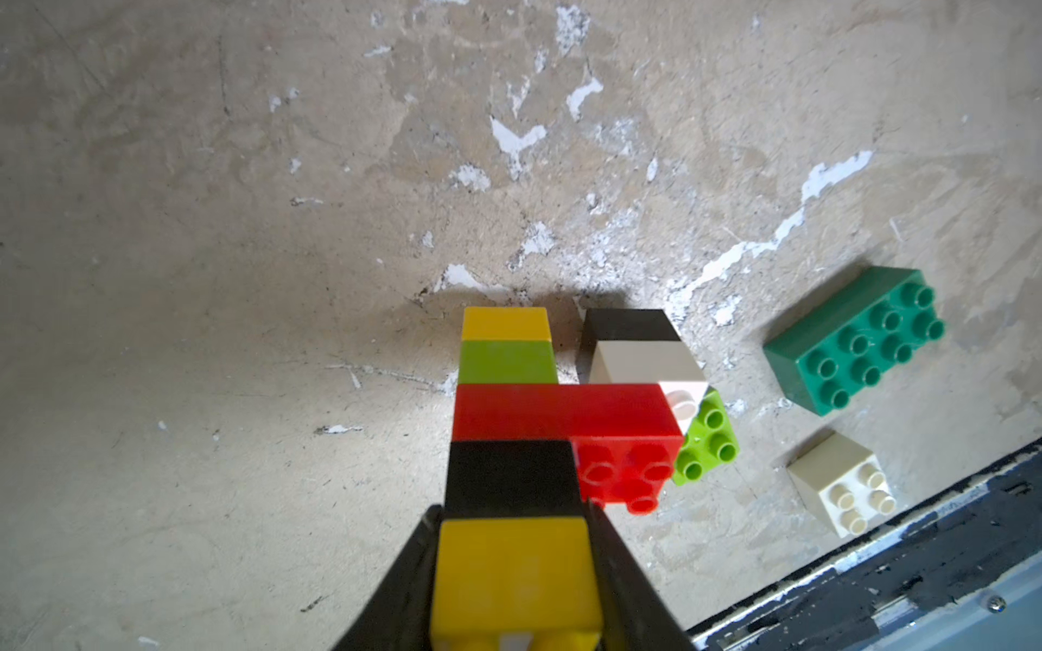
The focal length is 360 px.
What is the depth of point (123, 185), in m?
0.131
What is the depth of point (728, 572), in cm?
19.9
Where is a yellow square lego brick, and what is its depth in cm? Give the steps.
Position in the image: (515, 579)
Edges: (434, 584), (596, 584)
Apparent size = 596 - 434 = 162 px
Real size ≈ 3.2 cm
Depth = focal length × real size / apparent size = 360 × 3.2 / 162 = 7.1 cm
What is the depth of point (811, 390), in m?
0.159
